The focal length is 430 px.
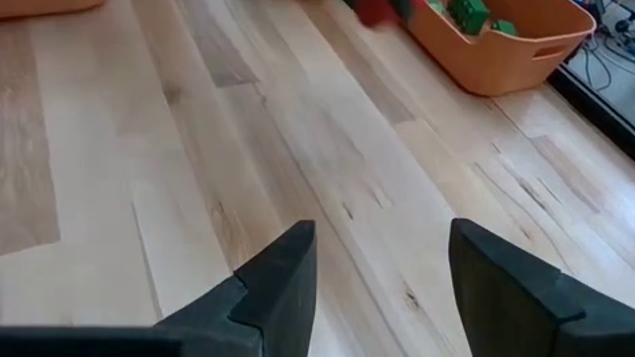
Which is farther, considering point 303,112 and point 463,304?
point 303,112

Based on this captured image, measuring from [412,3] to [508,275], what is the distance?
271mm

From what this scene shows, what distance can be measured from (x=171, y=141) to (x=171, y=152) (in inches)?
0.43

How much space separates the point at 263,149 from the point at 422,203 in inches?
5.18

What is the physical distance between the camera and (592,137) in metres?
0.42

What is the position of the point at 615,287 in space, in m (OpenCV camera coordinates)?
(0.224, 0.082, 0.312)

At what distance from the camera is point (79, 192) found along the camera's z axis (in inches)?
11.56

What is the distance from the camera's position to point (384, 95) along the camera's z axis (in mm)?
412

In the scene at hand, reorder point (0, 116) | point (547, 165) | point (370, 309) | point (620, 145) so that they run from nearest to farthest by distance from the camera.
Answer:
point (370, 309) → point (0, 116) → point (547, 165) → point (620, 145)

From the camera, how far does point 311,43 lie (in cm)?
44.8

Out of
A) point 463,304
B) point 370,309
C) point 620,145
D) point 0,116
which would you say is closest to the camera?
point 463,304

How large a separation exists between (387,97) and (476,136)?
0.09m

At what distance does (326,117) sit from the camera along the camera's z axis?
14.95 inches

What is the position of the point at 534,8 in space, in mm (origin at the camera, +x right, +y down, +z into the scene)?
(248, -194, 472)

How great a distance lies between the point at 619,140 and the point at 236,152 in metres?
0.38

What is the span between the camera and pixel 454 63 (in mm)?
430

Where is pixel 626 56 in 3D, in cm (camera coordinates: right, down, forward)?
(187.1, -73.9, 247.2)

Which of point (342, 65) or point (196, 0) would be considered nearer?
point (342, 65)

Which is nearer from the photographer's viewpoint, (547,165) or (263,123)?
(263,123)

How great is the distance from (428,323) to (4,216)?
0.27 meters

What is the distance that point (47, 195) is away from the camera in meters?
0.29

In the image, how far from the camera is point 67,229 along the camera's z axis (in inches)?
10.84

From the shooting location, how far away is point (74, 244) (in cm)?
27.0
